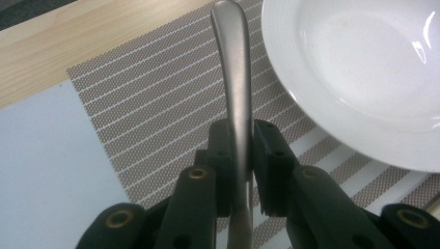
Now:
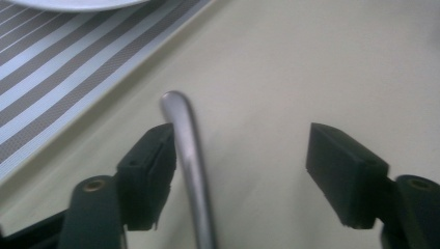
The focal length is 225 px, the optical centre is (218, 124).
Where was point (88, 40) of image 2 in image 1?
[342, 156]
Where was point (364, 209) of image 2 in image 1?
on the gripper
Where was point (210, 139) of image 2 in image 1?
out of view
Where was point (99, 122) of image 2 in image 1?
out of view
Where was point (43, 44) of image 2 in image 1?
[299, 147]
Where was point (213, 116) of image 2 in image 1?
out of view
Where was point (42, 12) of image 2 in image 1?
[295, 105]
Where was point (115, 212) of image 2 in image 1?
on the gripper
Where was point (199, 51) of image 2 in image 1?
out of view
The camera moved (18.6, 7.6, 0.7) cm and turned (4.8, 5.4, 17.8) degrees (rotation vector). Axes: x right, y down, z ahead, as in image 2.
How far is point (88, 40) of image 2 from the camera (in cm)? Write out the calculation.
Same point in image 1: (342, 156)
Lens distortion: small
Corrected for the turn = (342, 156) rotated by (-4.8, -5.4, -17.8) degrees = (323, 138)
Shift in x = 323 - 88 = 235 px
Pixels from centre = 323 - 218 = 105 px
Depth = (focal length * move right - pixels from centre * move ahead) / shift = (225 * 18.6 - 105 * 0.7) / 235 = (4185 - 73.5) / 235 = 4111.5 / 235 = 17.5 cm
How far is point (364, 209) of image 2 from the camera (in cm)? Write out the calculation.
Same point in image 1: it moves with the camera, so can't triangulate
Estimated depth ~ 7.0 cm
